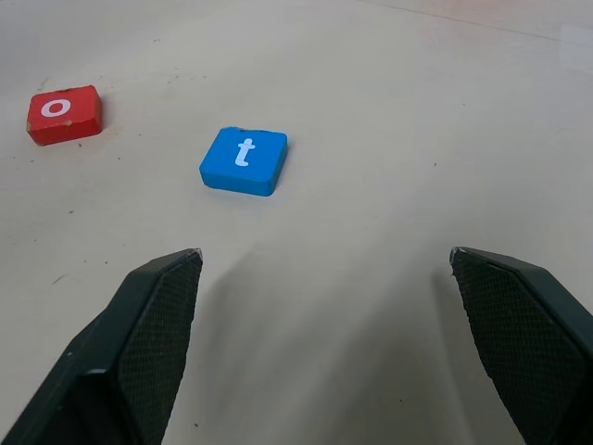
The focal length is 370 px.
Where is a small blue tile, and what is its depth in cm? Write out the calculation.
Pixel: (244, 161)
Edges: (207, 154), (282, 166)
Size in the image = √((282 − 207)² + (166 − 154)²) = 76 px
Real size ≈ 3.0 cm
Distance = focal length × real size ÷ size in the image = 370 × 3.0 ÷ 76 = 14.6 cm
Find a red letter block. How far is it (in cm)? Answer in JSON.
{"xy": [65, 115], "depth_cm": 16.8}
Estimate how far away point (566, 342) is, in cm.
6.0
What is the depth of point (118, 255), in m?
0.127
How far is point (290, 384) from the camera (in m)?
0.098
